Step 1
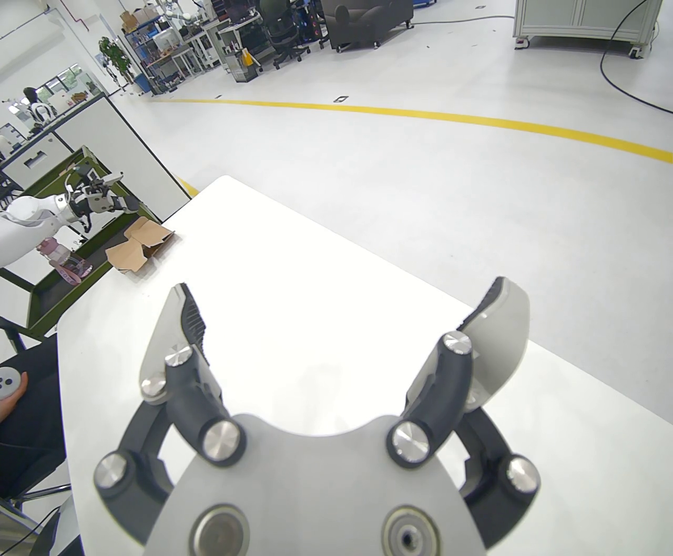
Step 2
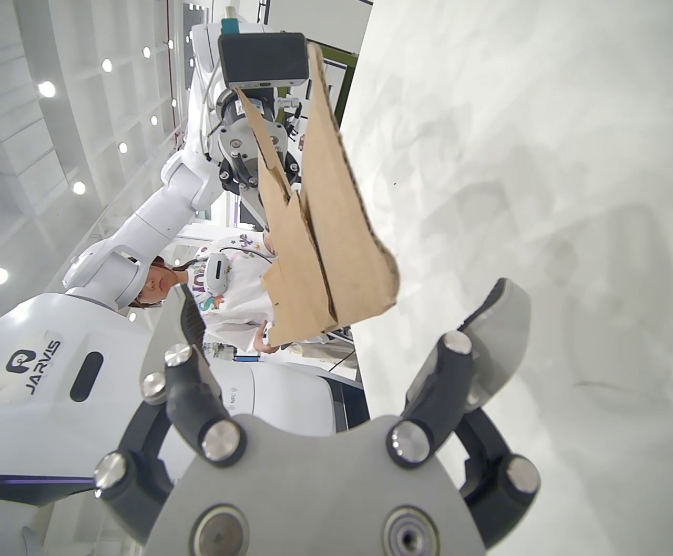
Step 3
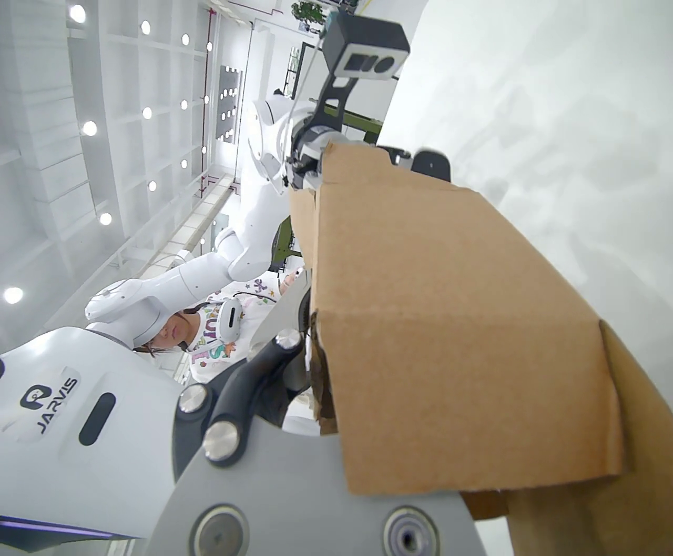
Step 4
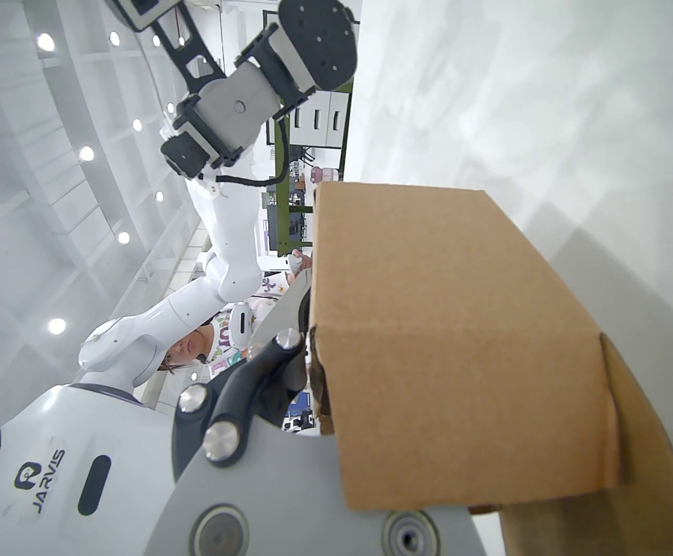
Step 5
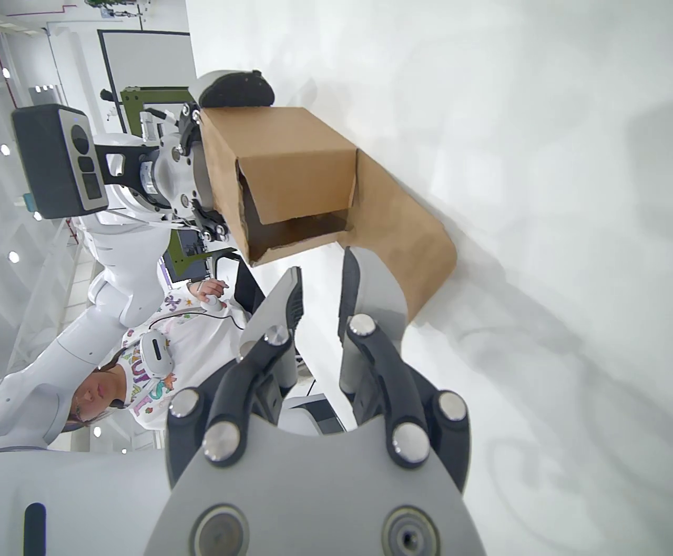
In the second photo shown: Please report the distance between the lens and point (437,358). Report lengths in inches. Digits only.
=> 3
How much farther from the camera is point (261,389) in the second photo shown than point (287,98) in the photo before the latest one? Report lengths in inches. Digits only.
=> 12
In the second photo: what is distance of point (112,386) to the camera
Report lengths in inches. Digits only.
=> 13
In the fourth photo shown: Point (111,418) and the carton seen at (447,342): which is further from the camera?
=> point (111,418)
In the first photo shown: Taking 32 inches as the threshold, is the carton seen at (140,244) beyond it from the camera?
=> no
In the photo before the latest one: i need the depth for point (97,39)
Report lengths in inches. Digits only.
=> 135
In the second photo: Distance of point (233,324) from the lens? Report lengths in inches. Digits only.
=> 36
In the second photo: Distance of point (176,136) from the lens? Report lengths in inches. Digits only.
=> 240
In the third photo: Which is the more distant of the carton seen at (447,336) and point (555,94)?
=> point (555,94)
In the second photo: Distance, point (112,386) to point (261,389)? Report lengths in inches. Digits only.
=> 9
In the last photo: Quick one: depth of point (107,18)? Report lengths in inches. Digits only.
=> 138
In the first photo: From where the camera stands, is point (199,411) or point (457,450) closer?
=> point (199,411)
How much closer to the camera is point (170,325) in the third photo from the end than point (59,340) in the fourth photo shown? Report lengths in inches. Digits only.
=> 101
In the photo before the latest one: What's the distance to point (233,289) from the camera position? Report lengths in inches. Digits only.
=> 20
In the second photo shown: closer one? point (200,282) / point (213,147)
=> point (213,147)
